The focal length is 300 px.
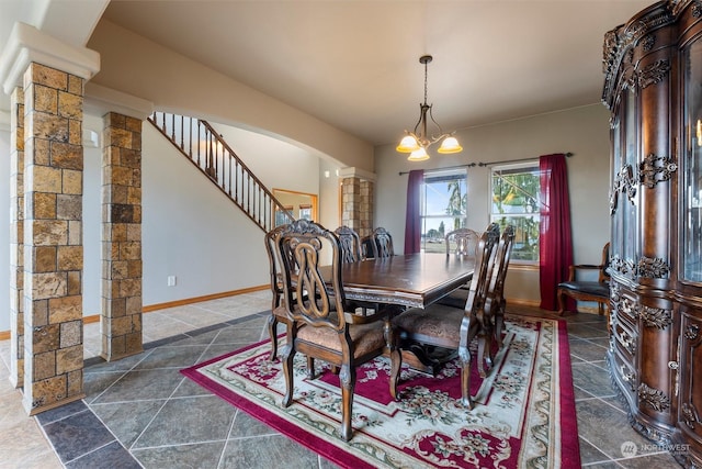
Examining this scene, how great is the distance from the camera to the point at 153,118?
163 inches

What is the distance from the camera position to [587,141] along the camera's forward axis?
12.9ft

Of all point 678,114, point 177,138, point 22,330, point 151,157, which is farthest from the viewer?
point 177,138

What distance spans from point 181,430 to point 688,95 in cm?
305

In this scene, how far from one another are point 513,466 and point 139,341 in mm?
2831

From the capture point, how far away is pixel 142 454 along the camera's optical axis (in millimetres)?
1421

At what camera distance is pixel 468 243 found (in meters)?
3.91

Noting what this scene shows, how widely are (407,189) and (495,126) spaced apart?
1.64 m

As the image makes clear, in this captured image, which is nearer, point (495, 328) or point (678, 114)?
point (678, 114)

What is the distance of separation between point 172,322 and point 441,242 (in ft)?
13.5

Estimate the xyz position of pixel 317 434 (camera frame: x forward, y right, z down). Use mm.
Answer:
(1536, -172, 1024)

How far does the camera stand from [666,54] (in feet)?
4.98

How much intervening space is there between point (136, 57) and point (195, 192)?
7.20 feet

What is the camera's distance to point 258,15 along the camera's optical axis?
90.9 inches

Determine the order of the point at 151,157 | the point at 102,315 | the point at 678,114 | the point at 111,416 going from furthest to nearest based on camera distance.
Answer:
the point at 151,157
the point at 102,315
the point at 111,416
the point at 678,114

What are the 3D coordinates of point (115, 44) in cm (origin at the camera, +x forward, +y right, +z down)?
(243, -191, -154)

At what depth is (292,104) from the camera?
393 cm

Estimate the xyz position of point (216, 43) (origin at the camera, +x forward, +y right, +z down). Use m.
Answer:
(2.65, -1.19, -1.69)

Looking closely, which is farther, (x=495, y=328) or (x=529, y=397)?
(x=495, y=328)

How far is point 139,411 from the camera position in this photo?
1.77m

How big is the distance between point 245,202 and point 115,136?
3.38m

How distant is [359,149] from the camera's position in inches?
212

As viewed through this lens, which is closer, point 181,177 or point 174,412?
point 174,412
